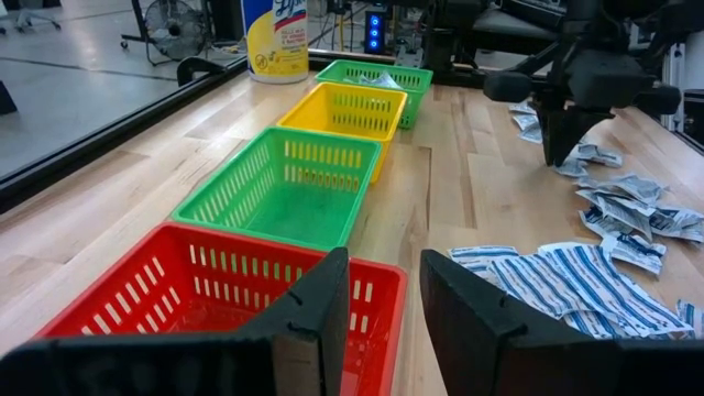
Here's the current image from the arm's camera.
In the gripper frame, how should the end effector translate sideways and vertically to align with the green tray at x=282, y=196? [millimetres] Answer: 87mm to the left, then 65mm down
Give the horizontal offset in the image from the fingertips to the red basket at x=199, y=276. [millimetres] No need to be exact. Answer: 119mm to the left
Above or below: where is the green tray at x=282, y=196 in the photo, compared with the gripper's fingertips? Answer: Above
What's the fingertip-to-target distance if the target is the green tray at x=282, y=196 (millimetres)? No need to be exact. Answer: Approximately 275mm
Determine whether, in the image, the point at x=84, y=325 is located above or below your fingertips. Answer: Below
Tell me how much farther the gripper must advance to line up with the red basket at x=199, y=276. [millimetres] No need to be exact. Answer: Approximately 118mm
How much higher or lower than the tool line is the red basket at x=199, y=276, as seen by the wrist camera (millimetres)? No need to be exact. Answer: 78mm down
